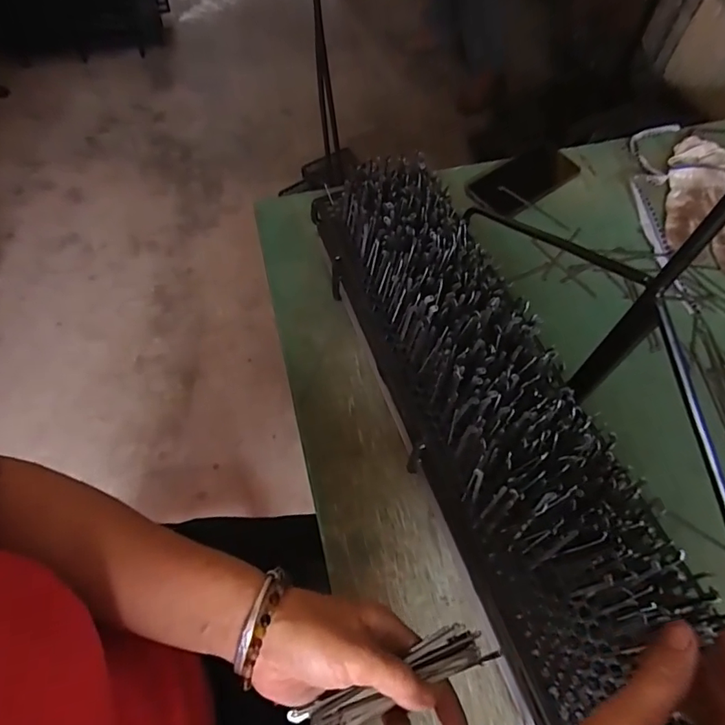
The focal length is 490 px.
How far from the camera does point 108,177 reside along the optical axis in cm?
151.1

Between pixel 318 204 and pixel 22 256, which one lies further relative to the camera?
pixel 22 256

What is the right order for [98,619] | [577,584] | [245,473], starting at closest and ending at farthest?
[98,619]
[577,584]
[245,473]

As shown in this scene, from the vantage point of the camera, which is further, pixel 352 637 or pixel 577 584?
pixel 577 584

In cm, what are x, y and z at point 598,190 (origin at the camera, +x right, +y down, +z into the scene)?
(33.1, -24.3, 67.0)

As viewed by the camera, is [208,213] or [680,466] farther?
[208,213]

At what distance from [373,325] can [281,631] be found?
0.275 m

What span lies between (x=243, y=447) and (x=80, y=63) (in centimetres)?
178.0

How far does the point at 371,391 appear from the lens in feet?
1.697

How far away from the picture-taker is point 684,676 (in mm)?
239

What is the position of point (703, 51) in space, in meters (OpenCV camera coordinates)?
(0.806, -0.738, 1.104)

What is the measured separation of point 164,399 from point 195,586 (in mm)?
955

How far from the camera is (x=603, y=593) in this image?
0.353 meters

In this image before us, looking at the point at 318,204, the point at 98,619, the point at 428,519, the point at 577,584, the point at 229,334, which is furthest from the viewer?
the point at 229,334

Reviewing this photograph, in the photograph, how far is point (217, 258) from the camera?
4.535ft

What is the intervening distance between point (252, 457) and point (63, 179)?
3.844ft

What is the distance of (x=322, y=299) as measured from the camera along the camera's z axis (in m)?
0.561

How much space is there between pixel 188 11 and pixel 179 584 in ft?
8.204

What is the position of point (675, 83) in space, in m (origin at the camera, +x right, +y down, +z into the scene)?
(0.778, -0.699, 1.169)

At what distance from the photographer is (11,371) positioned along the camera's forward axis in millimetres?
1236

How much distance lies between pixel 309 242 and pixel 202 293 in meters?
0.821

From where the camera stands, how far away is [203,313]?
1.270 meters

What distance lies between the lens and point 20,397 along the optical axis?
1.201 meters
